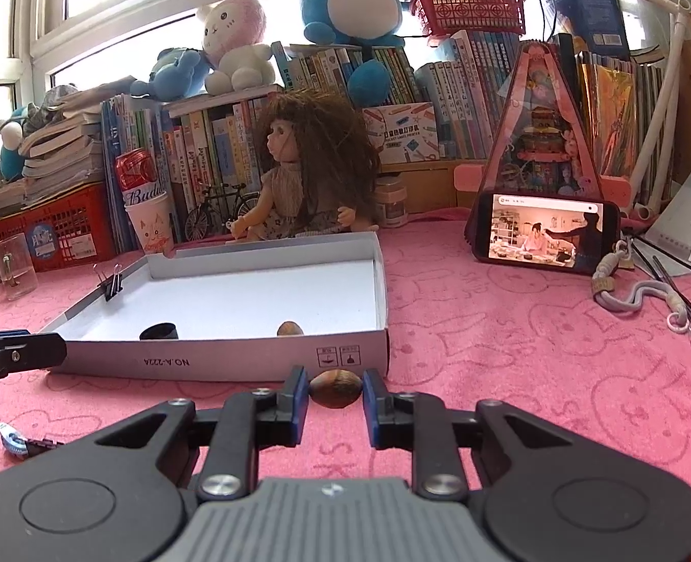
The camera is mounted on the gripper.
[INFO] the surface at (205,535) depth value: 0.042 m.
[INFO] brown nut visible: Yes.
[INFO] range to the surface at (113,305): 0.376 m.
